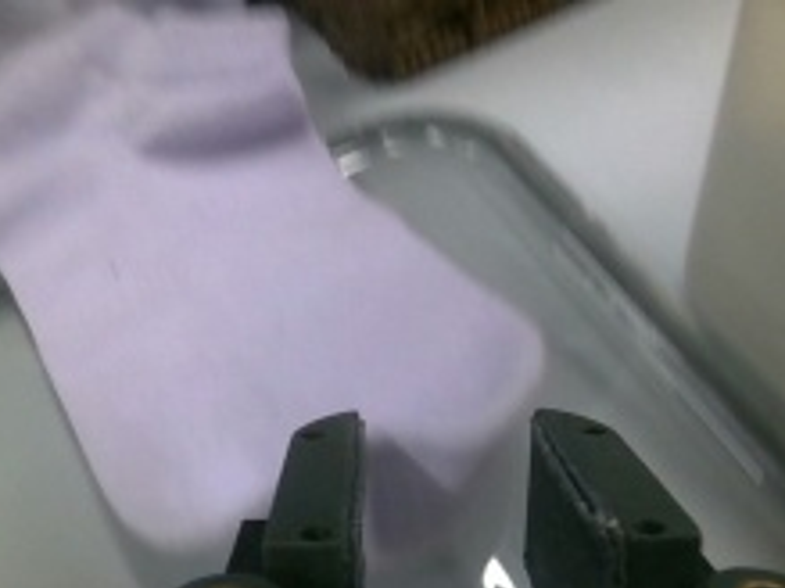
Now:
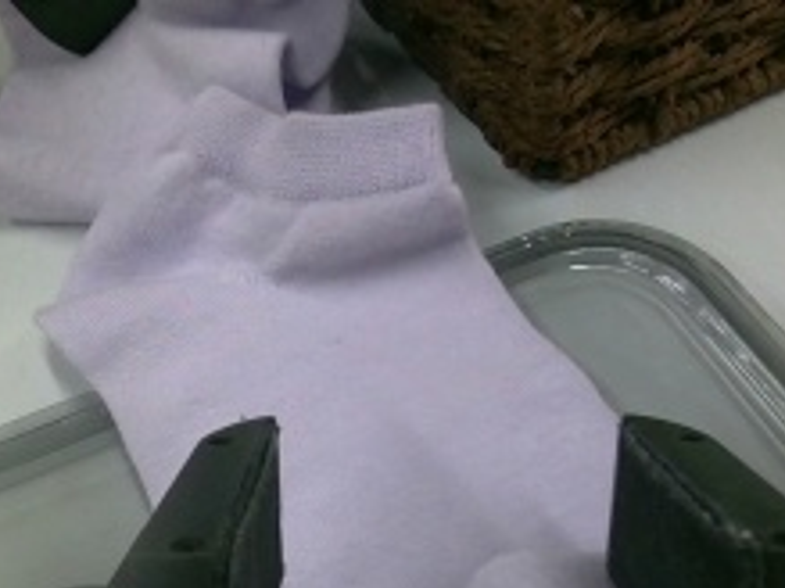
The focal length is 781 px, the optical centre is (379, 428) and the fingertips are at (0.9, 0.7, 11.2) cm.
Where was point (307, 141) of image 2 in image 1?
[166, 36]
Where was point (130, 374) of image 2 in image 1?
[19, 246]
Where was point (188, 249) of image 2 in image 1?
[60, 125]
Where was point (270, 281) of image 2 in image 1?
[137, 160]
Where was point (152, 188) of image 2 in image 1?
[24, 65]
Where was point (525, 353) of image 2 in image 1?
[371, 229]
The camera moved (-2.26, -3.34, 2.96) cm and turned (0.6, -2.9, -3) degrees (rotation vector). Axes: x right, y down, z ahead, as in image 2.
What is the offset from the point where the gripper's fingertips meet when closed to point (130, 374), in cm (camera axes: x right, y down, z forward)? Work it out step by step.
In image 1: (19, 246)
Lens distortion: small
Corrected for the turn = (19, 246) rotated by (-0.6, 2.9, 3) degrees = (76, 241)
Shift in y = 241 - 374 = -133 px
Pixels from centre = 241 - 428 = -187 px
Depth = (focal length * move down - pixels from centre * move ahead) / shift = (781 * (-3.34) - (-187) * 2.96) / (-133) = (-2608.54 - (-553.52)) / (-133) = -2055.02 / (-133) = 15.5 cm
Right of the camera = (x - centre x) * depth / focal length = (130 - 379) * 15.5 / 781 = -4.9 cm
Down from the camera = (y - centre y) * depth / focal length = (374 - 428) * 15.5 / 781 = -1.1 cm
Offset = (right, down, depth) - fingertips = (-4.9, -1.1, 15.5) - (0.9, 0.7, 11.2) = (-5.8, -1.8, 4.3) cm
Between the fingers? no
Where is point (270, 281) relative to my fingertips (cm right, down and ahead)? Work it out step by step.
In image 1: (137, 160)
Lens distortion: small
Corrected for the turn = (137, 160) rotated by (-0.6, 2.9, 3) degrees = (194, 162)
Shift in y = 162 - 281 = -119 px
Pixels from centre = 162 - 428 = -266 px
Depth = (focal length * move down - pixels from centre * move ahead) / shift = (781 * (-3.34) - (-266) * 2.96) / (-119) = (-2608.54 - (-787.36)) / (-119) = -1821.18 / (-119) = 15.3 cm
Right of the camera = (x - centre x) * depth / focal length = (270 - 379) * 15.3 / 781 = -2.1 cm
Down from the camera = (y - centre y) * depth / focal length = (281 - 428) * 15.3 / 781 = -2.9 cm
Offset = (right, down, depth) - fingertips = (-2.1, -2.9, 15.3) - (0.9, 0.7, 11.2) = (-3.0, -3.6, 4.1) cm
Between the fingers? no
